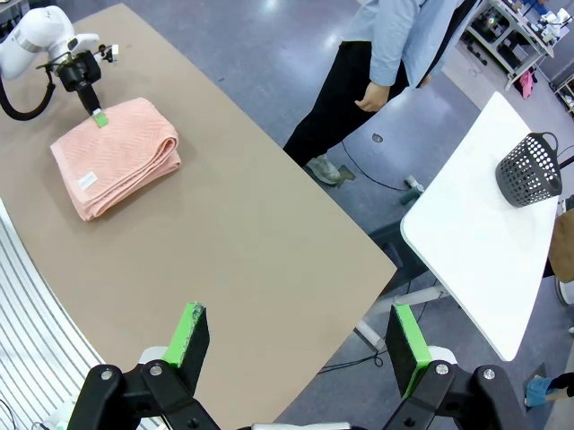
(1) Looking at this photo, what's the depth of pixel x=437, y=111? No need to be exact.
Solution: Around 2.4 m.
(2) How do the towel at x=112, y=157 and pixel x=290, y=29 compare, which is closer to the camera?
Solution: The towel at x=112, y=157.
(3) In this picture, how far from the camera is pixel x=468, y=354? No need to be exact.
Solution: Around 1.7 m.
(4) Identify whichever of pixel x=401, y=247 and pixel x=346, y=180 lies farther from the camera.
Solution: Pixel x=346, y=180.
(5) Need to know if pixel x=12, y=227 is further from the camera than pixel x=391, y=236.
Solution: No.
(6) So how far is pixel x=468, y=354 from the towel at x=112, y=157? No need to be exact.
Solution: Around 2.1 m.
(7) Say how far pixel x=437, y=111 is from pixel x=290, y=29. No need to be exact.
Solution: Around 1.4 m.
